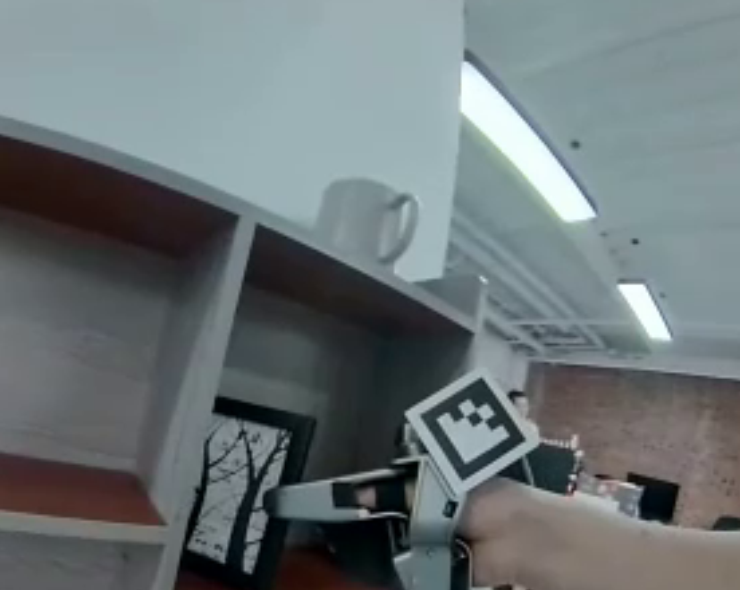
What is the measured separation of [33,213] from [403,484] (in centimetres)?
35.4

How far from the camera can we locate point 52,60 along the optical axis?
29.3 cm

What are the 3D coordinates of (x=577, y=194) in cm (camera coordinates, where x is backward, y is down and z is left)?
(-204.7, -50.8, -100.6)

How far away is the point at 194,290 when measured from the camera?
0.933 feet

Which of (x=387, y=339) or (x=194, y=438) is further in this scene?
(x=387, y=339)

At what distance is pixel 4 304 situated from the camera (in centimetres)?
24.0

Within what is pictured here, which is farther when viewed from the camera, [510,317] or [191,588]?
[510,317]

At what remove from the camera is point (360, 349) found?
48.5 cm

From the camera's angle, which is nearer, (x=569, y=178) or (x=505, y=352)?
(x=569, y=178)

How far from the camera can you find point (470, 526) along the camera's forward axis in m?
0.249

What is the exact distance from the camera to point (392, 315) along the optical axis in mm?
417

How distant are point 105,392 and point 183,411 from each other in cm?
11.2

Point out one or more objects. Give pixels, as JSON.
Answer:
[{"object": "brick wall", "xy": [730, 454]}]

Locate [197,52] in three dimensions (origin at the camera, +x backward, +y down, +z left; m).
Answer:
(-0.393, -0.264, 0.160)

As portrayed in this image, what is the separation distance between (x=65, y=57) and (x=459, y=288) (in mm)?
446

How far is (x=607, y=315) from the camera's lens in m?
4.116

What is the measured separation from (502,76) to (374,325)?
204.5 cm

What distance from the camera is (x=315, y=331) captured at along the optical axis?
445mm
